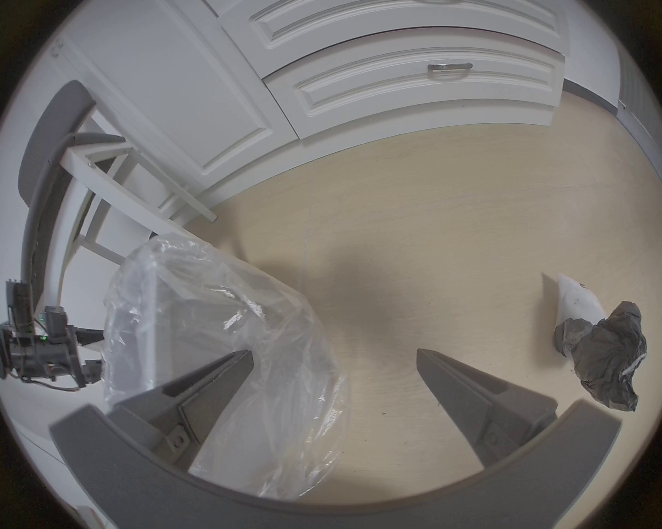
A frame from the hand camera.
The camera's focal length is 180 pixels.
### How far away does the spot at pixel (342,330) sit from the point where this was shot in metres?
roughly 0.268 meters

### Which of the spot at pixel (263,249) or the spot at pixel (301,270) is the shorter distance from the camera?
the spot at pixel (301,270)

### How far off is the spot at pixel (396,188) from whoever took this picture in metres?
roughly 0.336 meters

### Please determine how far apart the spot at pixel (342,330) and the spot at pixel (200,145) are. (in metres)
roughly 0.614 meters

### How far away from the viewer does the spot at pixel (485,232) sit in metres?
roughly 0.234 meters

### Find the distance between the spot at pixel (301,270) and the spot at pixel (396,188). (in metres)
roughly 0.253 meters

